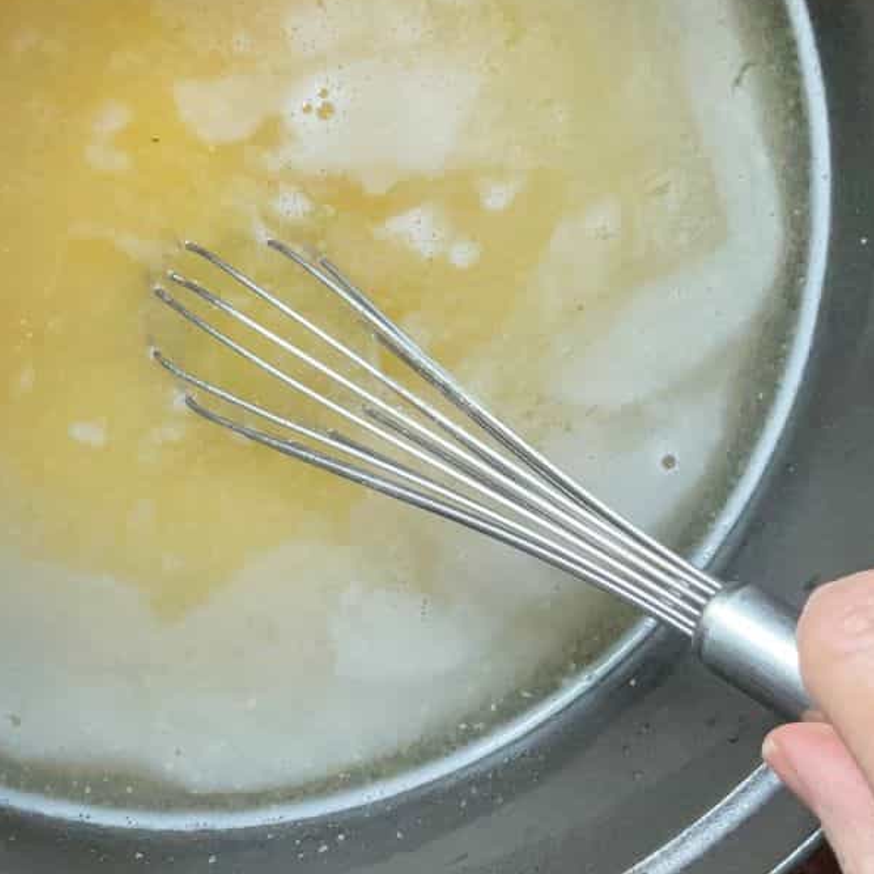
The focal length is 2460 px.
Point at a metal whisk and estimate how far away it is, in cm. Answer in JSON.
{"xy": [465, 468], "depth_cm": 41.6}
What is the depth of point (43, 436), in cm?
43.2
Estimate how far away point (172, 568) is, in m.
0.432
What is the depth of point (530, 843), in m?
0.411
